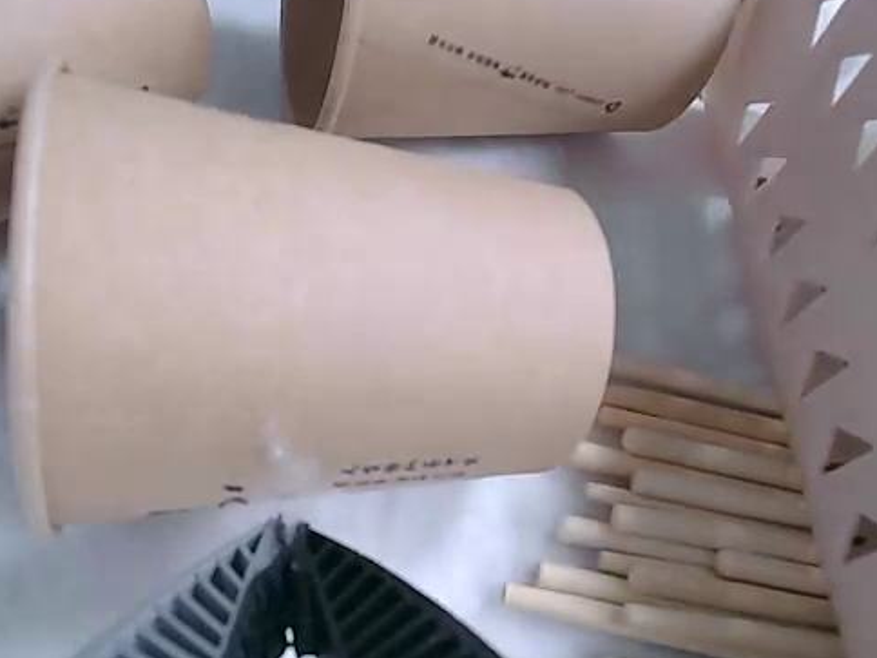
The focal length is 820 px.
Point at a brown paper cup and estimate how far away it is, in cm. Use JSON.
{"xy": [412, 38], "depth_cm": 15.1}
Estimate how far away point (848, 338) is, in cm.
14.6
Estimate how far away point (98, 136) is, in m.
0.105
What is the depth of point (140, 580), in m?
0.150
